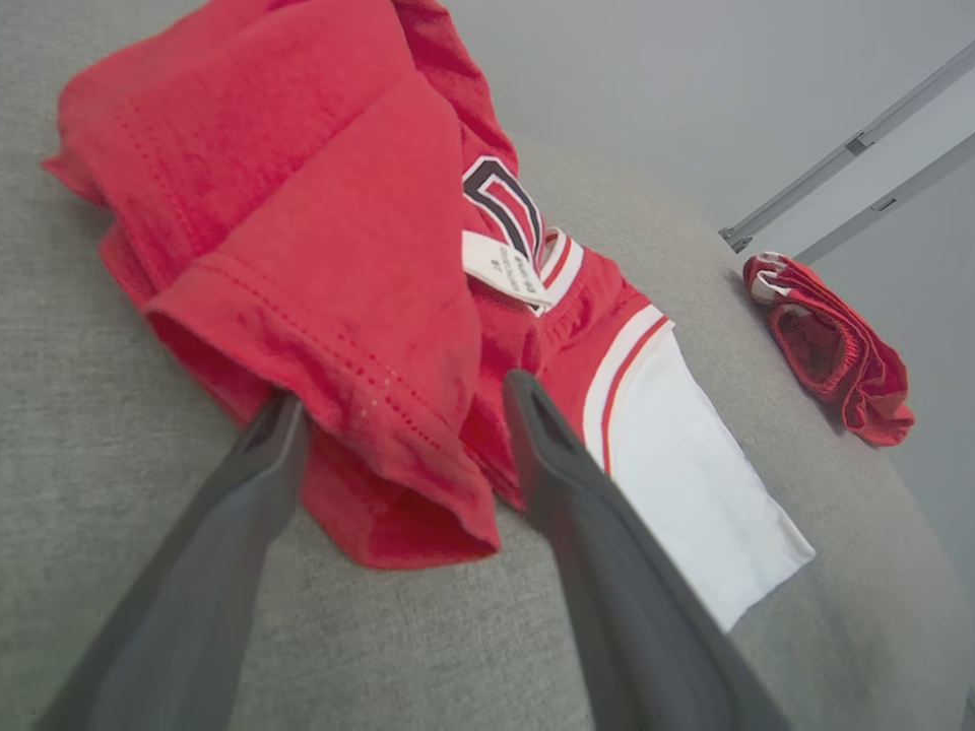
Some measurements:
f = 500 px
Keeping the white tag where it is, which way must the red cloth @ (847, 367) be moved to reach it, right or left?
left
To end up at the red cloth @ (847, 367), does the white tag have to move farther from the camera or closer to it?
farther
